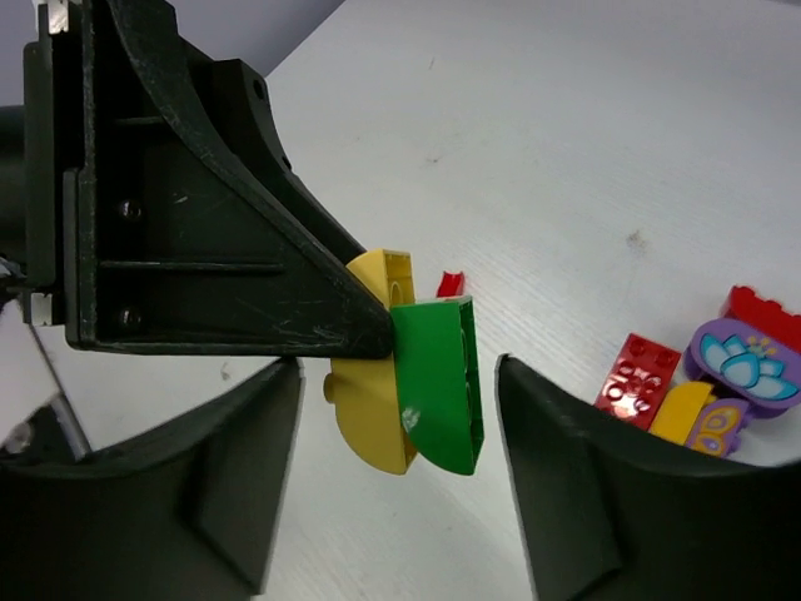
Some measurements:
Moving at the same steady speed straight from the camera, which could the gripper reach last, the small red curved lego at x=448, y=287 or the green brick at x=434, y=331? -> the small red curved lego
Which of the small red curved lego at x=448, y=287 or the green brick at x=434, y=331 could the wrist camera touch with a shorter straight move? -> the green brick
